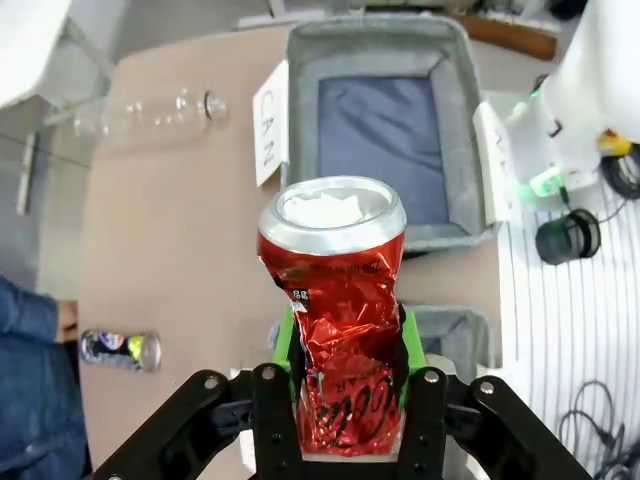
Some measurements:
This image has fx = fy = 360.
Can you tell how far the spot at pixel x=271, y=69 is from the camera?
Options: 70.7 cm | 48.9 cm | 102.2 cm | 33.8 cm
48.9 cm
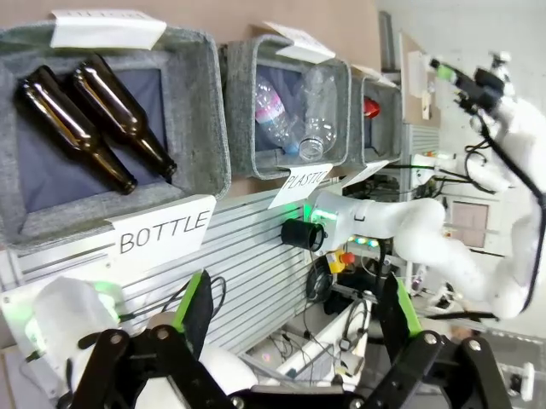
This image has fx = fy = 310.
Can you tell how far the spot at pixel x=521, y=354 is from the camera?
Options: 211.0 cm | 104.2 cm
211.0 cm
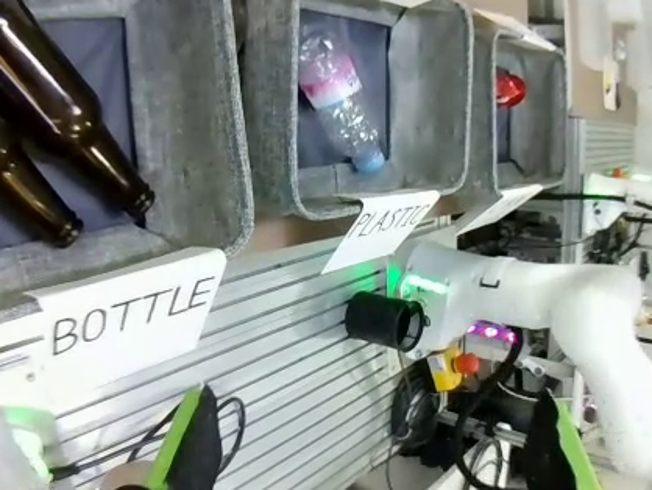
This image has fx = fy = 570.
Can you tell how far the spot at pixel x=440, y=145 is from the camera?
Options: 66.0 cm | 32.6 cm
66.0 cm
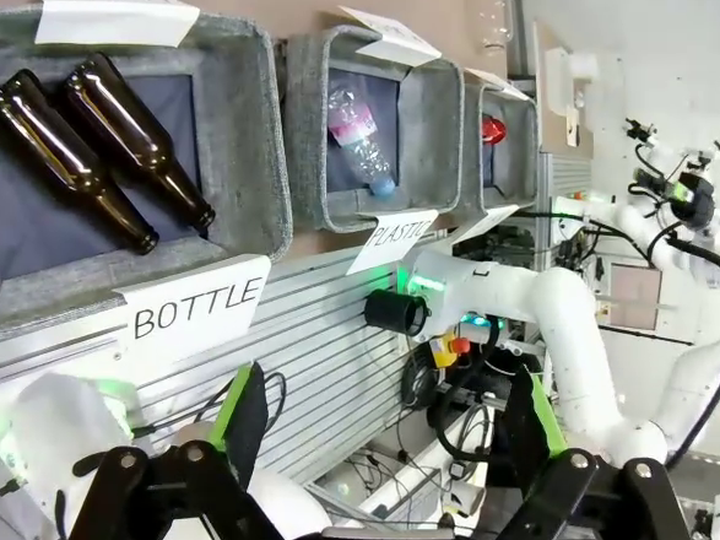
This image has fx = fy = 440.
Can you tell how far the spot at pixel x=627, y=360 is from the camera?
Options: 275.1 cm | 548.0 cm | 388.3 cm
275.1 cm
